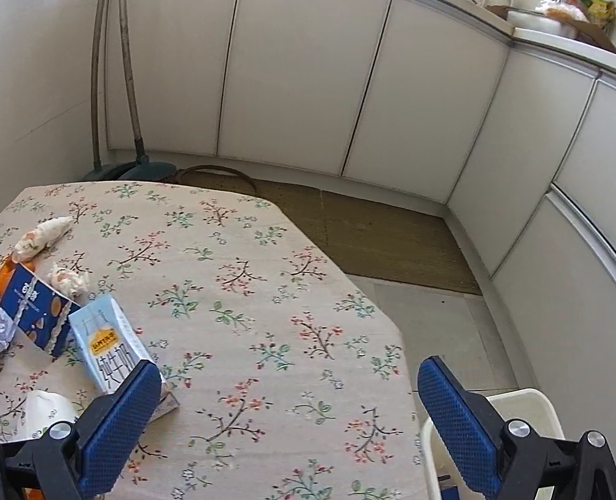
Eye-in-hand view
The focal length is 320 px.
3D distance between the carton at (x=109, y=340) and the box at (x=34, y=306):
3.9 inches
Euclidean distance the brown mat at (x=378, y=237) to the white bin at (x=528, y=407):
27.3 inches
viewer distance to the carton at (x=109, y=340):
8.6 inches
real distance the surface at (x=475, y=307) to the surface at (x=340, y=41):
32.5 inches
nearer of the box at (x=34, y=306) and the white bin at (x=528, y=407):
The box
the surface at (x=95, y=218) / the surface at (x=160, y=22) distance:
27.2 inches
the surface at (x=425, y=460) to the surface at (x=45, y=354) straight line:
14.4 inches
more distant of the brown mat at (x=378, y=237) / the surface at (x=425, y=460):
The brown mat at (x=378, y=237)
